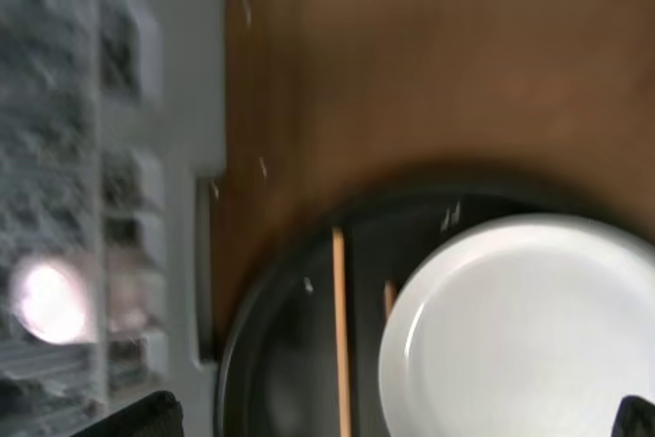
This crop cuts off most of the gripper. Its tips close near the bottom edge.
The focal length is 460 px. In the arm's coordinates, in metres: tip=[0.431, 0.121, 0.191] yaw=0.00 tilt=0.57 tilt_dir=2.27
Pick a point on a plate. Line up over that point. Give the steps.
Plate: pixel (553, 321)
Going straight down, the gripper lands at: (519, 310)
Offset right in the image ≈ 0.020 m
Offset up in the image ≈ -0.005 m
Image right, in the arm's axes = (cos(yaw), sin(yaw)) = (cos(0.00), sin(0.00)) = (1.000, 0.000)
Image up, in the arm's axes = (-sin(yaw), cos(yaw)) = (0.000, 1.000)
Move = offset right × image right + offset up × image up = 0.020 × (1.000, 0.000) + (-0.005) × (0.000, 1.000) = (0.020, -0.005) m
New position = tip + move = (0.431, 0.121) + (0.020, -0.005) = (0.451, 0.116) m
Length of the move = √(0.020² + (-0.005)²) = 0.021 m
Lined up to begin with (within 0.02 m)? 0.021 ≥ 0.02, so no
